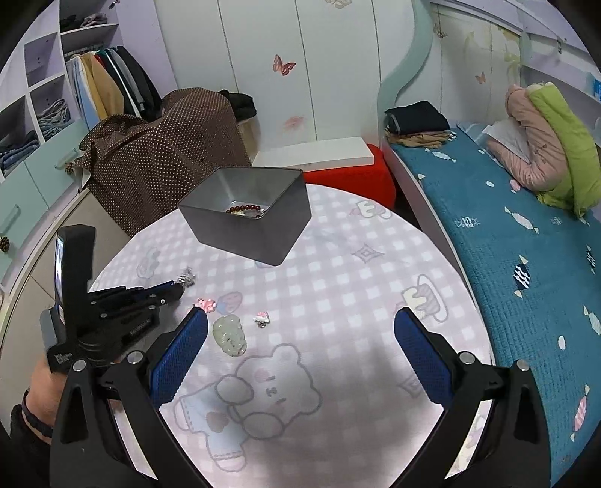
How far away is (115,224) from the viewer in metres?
0.763

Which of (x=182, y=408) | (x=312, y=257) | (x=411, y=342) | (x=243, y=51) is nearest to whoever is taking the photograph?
(x=411, y=342)

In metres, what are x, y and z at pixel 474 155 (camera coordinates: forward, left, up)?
(0.865, -0.885, 0.452)

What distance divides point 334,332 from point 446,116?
1510mm

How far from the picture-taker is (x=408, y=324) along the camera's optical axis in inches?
3.66

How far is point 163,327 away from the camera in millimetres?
218

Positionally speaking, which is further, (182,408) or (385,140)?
(385,140)

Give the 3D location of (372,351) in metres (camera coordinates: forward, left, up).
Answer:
(0.170, -0.059, -0.088)

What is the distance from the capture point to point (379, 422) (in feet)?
0.416

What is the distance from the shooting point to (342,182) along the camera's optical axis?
43.36 inches

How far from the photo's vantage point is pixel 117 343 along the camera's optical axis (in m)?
0.121

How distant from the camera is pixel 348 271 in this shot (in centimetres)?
23.2

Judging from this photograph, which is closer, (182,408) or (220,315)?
(182,408)

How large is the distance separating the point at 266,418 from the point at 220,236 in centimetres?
20.2

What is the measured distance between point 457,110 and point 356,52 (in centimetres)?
71.2

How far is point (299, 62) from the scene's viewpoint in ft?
3.109

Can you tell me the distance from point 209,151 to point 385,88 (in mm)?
985

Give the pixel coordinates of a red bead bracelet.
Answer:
(246, 207)
